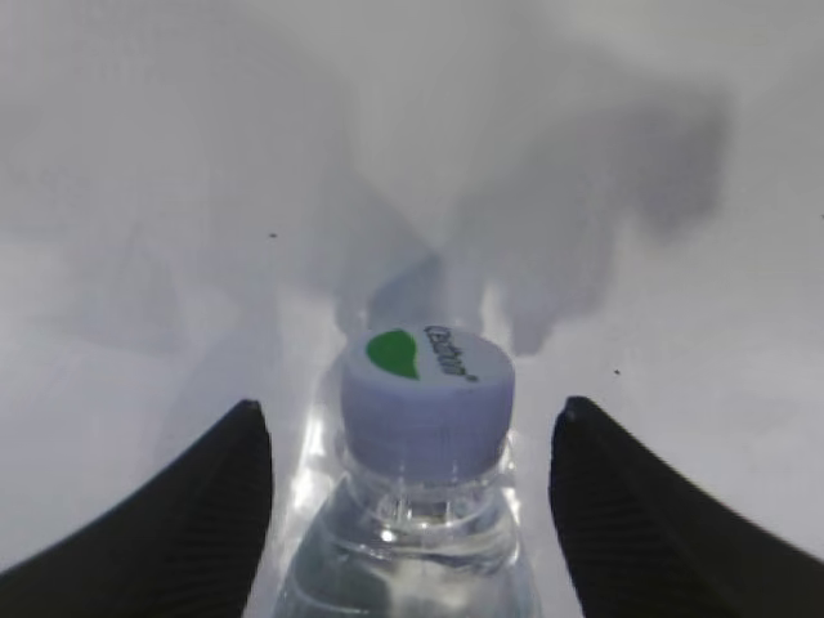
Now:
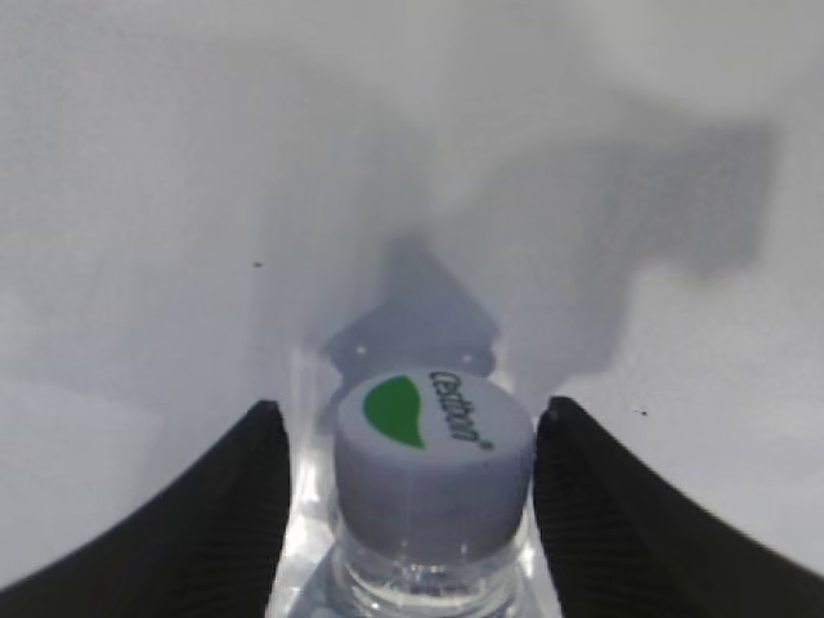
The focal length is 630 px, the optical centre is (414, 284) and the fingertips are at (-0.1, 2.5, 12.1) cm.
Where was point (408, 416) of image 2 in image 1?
[405, 357]
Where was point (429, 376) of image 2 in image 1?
[423, 330]
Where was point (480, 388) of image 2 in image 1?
[468, 338]
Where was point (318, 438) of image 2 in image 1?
[324, 396]
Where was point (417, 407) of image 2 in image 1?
[413, 351]
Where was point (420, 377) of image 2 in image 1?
[416, 331]
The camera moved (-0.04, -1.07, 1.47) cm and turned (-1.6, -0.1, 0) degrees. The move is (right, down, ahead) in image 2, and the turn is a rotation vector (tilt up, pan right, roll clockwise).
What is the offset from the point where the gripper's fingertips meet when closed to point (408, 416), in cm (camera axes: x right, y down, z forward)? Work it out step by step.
Match in image 1: (405, 357)
Lens distortion: small
With the camera's turn undone = (405, 357) rotated by (1.6, 0.1, 0) degrees = (406, 339)
Shift in y = 339 - 416 = -77 px
Pixels from centre = 339 - 284 = 55 px
Depth = (focal length × move down - pixels from centre × move ahead) / shift = (630 × (-1.07) - 55 × 1.47) / (-77) = (-674.1 - 80.85) / (-77) = -754.95 / (-77) = 9.8 cm
Right of the camera = (x - centre x) × depth / focal length = (408 - 414) × 9.8 / 630 = -0.1 cm
Down from the camera = (y - centre y) × depth / focal length = (416 - 284) × 9.8 / 630 = 2.1 cm
From the fingertips = (right, down, depth) - fingertips = (-0.1, 2.1, 9.8) - (-0.1, 2.5, 12.1) = (0.0, -0.4, -2.3) cm
Would closing now pinch that exact spot? maybe
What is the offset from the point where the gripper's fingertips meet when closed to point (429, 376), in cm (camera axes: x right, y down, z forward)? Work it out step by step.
Match in image 1: (423, 330)
Lens distortion: small
With the camera's turn undone = (423, 330) rotated by (1.6, 0.1, 0) degrees = (424, 312)
Shift in y = 312 - 376 = -64 px
Pixels from centre = 312 - 284 = 28 px
Depth = (focal length × move down - pixels from centre × move ahead) / shift = (630 × (-1.07) - 28 × 1.47) / (-64) = (-674.1 - 41.16) / (-64) = -715.26 / (-64) = 11.2 cm
Right of the camera = (x - centre x) × depth / focal length = (429 - 414) × 11.2 / 630 = 0.3 cm
Down from the camera = (y - centre y) × depth / focal length = (376 - 284) × 11.2 / 630 = 1.6 cm
From the fingertips = (right, down, depth) - fingertips = (0.3, 1.6, 11.2) - (-0.1, 2.5, 12.1) = (0.4, -0.9, -0.9) cm
Would closing now pinch that exact spot? maybe
